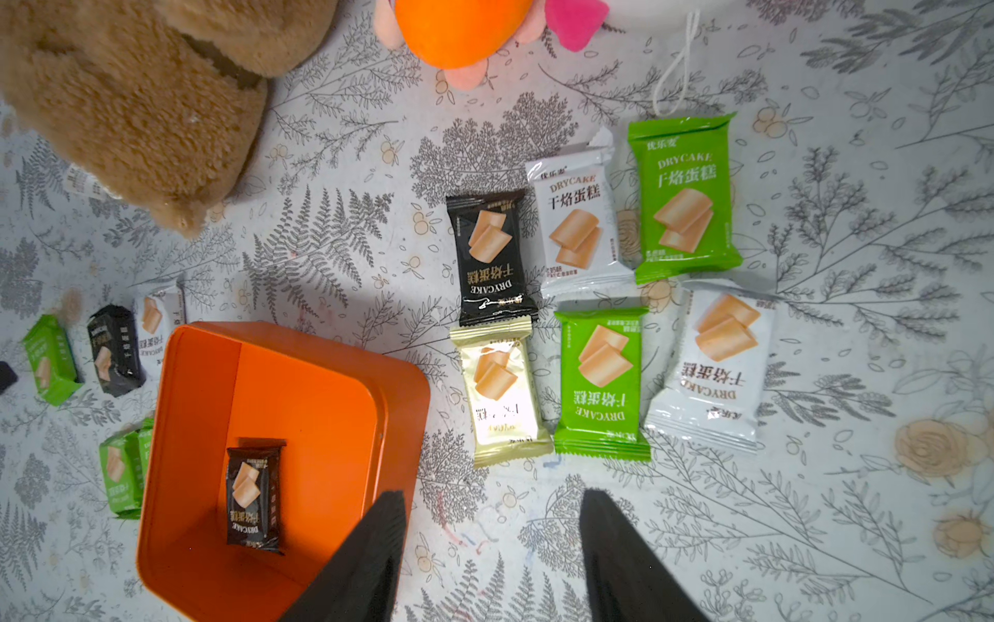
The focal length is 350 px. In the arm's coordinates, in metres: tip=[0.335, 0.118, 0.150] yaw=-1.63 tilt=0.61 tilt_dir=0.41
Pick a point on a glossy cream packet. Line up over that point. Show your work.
Glossy cream packet: pixel (509, 433)
Where the gripper would land: (556, 412)
Gap right in the image: about -0.027 m
Gap up in the image: about -0.011 m
Image right, in the arm's axes = (cos(yaw), sin(yaw)) = (cos(-1.63), sin(-1.63)) = (-0.059, -0.998)
Image up, in the arm's axes = (-sin(yaw), cos(yaw)) = (0.998, -0.059)
Move = gap right * image right + gap up * image up = -0.027 * (-0.059, -0.998) + (-0.011) * (0.998, -0.059) = (-0.009, 0.028) m
New position = tip + move = (0.335, 0.118) + (-0.009, 0.028) = (0.326, 0.146) m
Length of the move = sqrt((-0.009)^2 + 0.028^2) = 0.029 m
Already lined up (within 0.02 m)? 0.029 >= 0.02, so no
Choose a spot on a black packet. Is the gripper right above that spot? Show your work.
Black packet: pixel (492, 281)
Where the gripper would land: (556, 412)
Gap right in the image: about -0.038 m
Gap up in the image: about 0.077 m
Image right, in the arm's axes = (cos(yaw), sin(yaw)) = (cos(-1.63), sin(-1.63)) = (-0.059, -0.998)
Image up, in the arm's axes = (-sin(yaw), cos(yaw)) = (0.998, -0.059)
Move = gap right * image right + gap up * image up = -0.038 * (-0.059, -0.998) + 0.077 * (0.998, -0.059) = (0.079, 0.033) m
New position = tip + move = (0.335, 0.118) + (0.079, 0.033) = (0.414, 0.151) m
Length of the move = sqrt(0.079^2 + 0.033^2) = 0.086 m
Lined up (within 0.02 m)? 0.086 >= 0.02, so no
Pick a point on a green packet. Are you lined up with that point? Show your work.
Green packet: pixel (681, 147)
Where the gripper would land: (556, 412)
Gap right in the image: about 0.072 m
Gap up in the image: about 0.141 m
Image right, in the arm's axes = (cos(yaw), sin(yaw)) = (cos(-1.63), sin(-1.63)) = (-0.059, -0.998)
Image up, in the arm's axes = (-sin(yaw), cos(yaw)) = (0.998, -0.059)
Move = gap right * image right + gap up * image up = 0.072 * (-0.059, -0.998) + 0.141 * (0.998, -0.059) = (0.136, -0.080) m
New position = tip + move = (0.335, 0.118) + (0.136, -0.080) = (0.471, 0.038) m
Length of the move = sqrt(0.136^2 + (-0.080)^2) = 0.158 m
Lined up (within 0.02 m)? 0.158 >= 0.02, so no
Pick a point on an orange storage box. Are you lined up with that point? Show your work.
Orange storage box: pixel (253, 379)
Where the gripper would land: (556, 412)
Gap right in the image: about -0.256 m
Gap up in the image: about 0.010 m
Image right, in the arm's axes = (cos(yaw), sin(yaw)) = (cos(-1.63), sin(-1.63)) = (-0.059, -0.998)
Image up, in the arm's axes = (-sin(yaw), cos(yaw)) = (0.998, -0.059)
Move = gap right * image right + gap up * image up = -0.256 * (-0.059, -0.998) + 0.010 * (0.998, -0.059) = (0.025, 0.255) m
New position = tip + move = (0.335, 0.118) + (0.025, 0.255) = (0.360, 0.373) m
Length of the move = sqrt(0.025^2 + 0.255^2) = 0.256 m
Lined up (within 0.02 m)? 0.256 >= 0.02, so no
